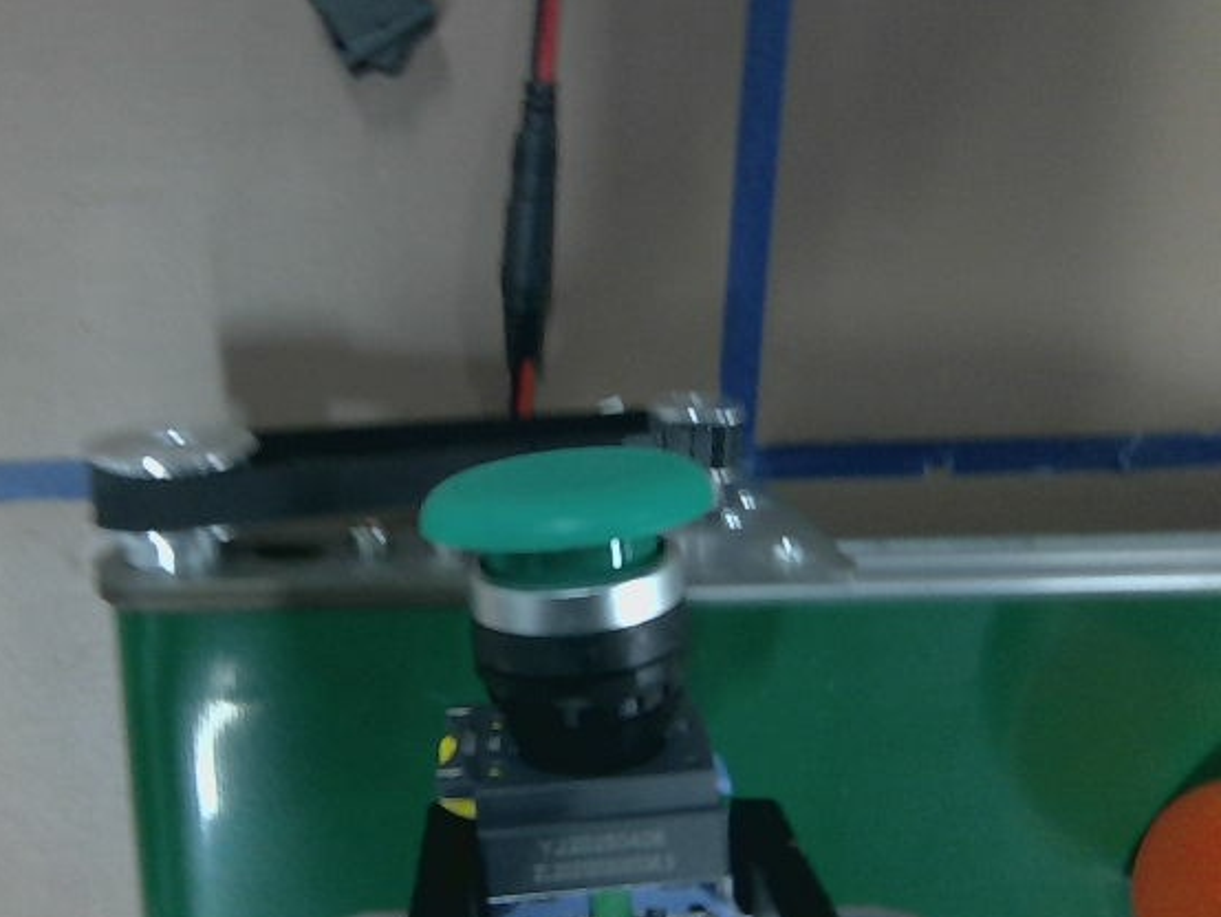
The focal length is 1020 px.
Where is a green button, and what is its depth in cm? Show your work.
Location: (582, 497)
Edges: (422, 517), (711, 483)
Span in the image = √((711 − 422)² + (517 − 483)²) = 291 px
Actual span ≈ 4.0 cm
Depth = focal length × actual span / span in the image = 1020 × 4.0 / 291 = 14.0 cm
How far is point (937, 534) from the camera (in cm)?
26.4
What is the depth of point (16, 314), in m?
0.223
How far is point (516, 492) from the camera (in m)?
0.139
